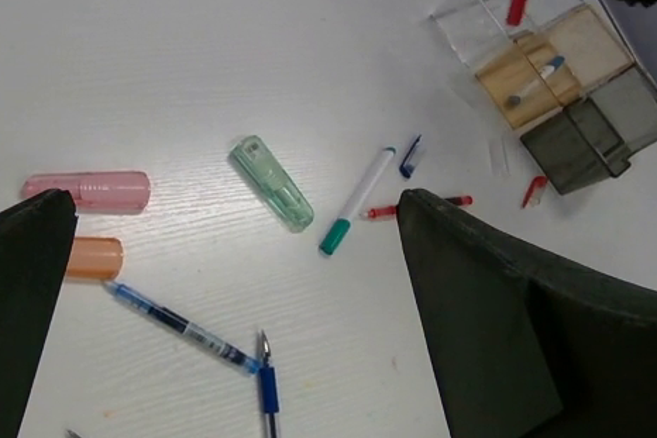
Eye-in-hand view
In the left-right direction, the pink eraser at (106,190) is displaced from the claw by 0.097 m to the left.
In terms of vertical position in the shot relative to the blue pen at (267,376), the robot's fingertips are further up.
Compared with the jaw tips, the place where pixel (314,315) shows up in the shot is lower.
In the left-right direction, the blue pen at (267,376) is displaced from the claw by 0.013 m to the right.
